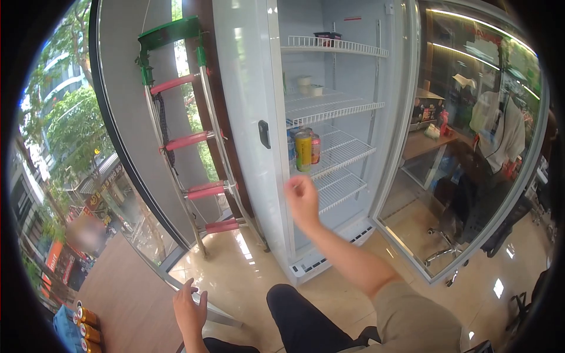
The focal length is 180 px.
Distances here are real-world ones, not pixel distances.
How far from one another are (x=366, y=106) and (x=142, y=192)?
4.194ft

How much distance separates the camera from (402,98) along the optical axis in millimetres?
571

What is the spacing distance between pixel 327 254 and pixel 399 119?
2.032 ft

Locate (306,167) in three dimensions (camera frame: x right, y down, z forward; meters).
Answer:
(0.076, -0.044, 0.674)

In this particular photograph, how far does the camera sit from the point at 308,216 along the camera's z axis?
16.11 inches

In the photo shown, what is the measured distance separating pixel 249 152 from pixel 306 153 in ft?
1.212

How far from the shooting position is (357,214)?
3.411 feet

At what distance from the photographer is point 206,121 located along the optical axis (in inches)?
31.03

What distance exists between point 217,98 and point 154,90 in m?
0.358

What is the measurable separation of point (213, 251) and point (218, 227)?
302 millimetres

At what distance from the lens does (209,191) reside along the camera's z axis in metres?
0.951

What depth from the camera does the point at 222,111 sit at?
3.073 ft

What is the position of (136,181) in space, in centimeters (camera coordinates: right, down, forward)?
(-90.5, 1.8, 80.8)

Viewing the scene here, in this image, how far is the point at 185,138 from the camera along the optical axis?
2.482 feet

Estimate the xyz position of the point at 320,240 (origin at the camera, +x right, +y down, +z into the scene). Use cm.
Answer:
(7.9, 14.4, 40.3)

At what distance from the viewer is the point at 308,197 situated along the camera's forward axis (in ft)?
1.388

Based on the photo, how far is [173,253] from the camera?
3.922 ft
